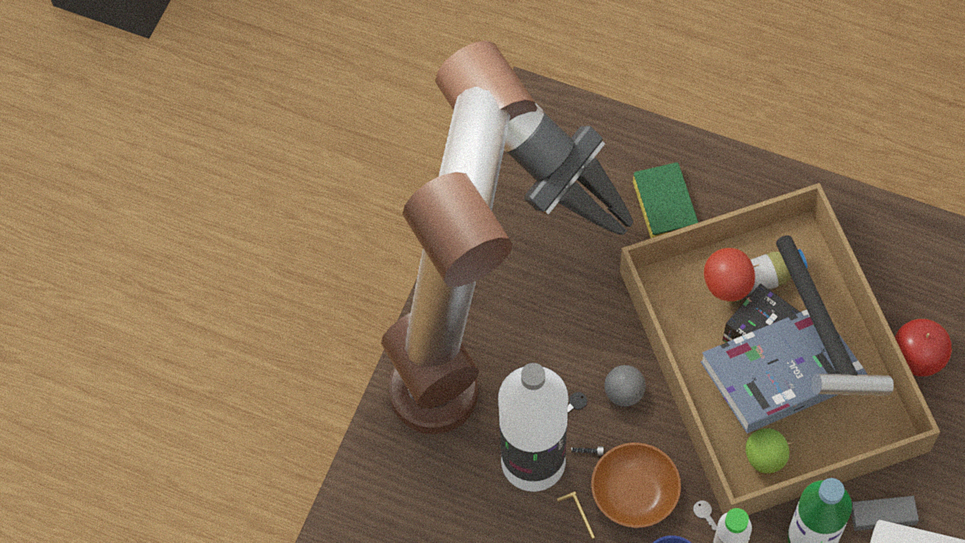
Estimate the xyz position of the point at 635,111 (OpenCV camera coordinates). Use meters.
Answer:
(0.229, -0.239, 2.928)

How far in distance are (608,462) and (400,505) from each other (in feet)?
0.95

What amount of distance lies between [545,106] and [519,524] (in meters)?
0.65

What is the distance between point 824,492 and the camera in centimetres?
246.1

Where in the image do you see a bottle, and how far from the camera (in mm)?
(821, 513), 2488 mm

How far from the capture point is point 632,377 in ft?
8.81

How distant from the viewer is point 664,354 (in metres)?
2.69

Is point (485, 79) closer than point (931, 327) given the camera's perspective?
Yes

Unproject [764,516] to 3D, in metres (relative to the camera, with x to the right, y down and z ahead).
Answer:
(0.380, 0.331, 2.653)

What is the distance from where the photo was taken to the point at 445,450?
2.71m

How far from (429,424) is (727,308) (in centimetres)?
45.8

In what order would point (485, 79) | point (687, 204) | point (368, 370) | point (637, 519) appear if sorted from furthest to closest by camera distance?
point (368, 370) → point (687, 204) → point (637, 519) → point (485, 79)

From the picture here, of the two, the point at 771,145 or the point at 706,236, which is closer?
the point at 706,236

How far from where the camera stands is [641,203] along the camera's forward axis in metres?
2.85

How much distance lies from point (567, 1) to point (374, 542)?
1768 millimetres

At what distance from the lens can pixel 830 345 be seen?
2.63m

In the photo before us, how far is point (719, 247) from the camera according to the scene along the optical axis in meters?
2.82

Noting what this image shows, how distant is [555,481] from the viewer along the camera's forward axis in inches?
105.27
